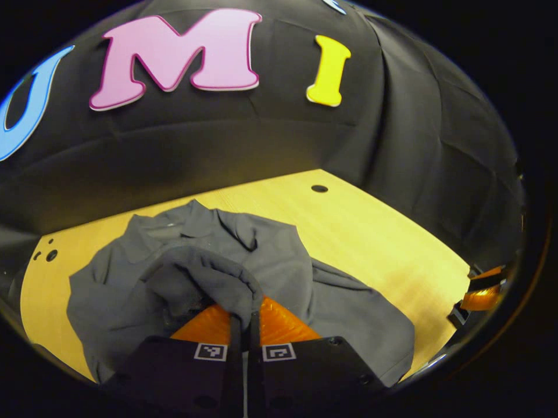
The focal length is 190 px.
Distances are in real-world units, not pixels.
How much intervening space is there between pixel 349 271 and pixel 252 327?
273 millimetres

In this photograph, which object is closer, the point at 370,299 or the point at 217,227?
the point at 370,299

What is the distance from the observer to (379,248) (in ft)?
1.200

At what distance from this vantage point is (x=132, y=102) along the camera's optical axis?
0.218 meters

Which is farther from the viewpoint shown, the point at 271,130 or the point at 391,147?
the point at 391,147

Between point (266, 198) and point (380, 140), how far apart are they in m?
0.554

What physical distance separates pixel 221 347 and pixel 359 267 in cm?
32.3

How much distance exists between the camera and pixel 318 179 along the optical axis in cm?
62.9

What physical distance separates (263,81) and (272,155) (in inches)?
9.62

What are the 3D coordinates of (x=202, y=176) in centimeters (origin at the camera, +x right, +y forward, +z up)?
(-19.4, 44.4, 9.9)

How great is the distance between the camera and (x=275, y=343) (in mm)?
69

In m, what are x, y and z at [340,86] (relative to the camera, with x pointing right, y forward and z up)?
(0.232, 0.473, 0.460)

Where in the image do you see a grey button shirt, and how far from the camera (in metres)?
(282, 273), 0.263 metres

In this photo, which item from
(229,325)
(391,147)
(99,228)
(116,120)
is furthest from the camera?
(391,147)

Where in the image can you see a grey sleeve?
(206, 276)

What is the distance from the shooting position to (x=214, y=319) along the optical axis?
0.089 m

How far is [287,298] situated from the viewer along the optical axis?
0.225m

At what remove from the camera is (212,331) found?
0.243 feet

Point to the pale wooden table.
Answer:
[386, 244]

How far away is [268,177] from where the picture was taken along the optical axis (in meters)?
0.581
